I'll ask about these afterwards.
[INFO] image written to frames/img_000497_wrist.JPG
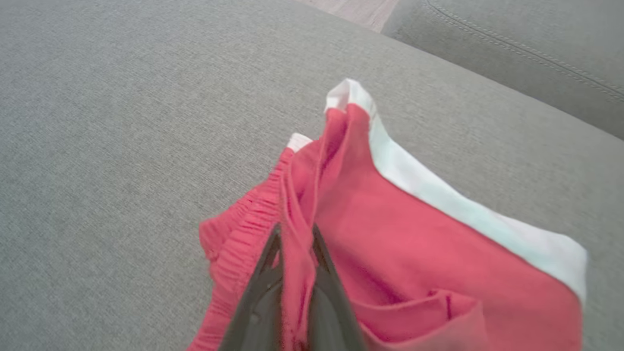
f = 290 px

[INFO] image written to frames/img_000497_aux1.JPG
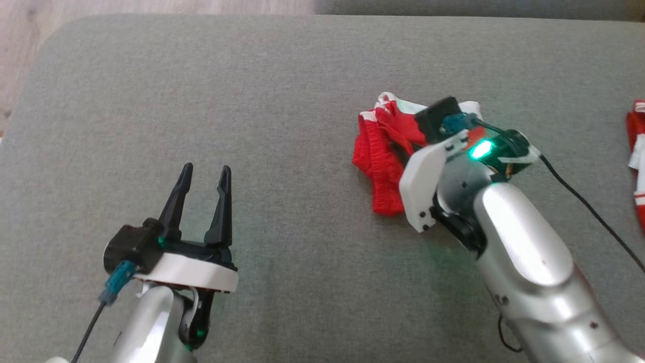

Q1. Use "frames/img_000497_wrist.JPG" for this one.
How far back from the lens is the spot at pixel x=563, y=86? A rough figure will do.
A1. The depth is 348 millimeters.

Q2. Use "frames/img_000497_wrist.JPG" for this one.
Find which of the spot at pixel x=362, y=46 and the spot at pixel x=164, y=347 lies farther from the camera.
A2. The spot at pixel x=362, y=46, I'd say.

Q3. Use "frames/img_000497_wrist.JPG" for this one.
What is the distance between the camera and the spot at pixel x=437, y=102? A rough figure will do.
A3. The spot at pixel x=437, y=102 sits about 241 millimeters away.

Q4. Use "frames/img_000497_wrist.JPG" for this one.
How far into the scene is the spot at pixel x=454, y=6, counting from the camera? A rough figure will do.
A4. Around 383 millimeters.

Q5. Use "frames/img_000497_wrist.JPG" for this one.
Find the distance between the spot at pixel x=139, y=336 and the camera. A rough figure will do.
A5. That's 139 millimeters.

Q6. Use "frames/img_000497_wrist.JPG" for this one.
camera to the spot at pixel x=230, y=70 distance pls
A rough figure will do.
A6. Roughly 241 millimeters from the viewpoint.

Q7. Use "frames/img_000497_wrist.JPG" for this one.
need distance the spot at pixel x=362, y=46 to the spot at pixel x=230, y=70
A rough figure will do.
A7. approx 120 millimeters

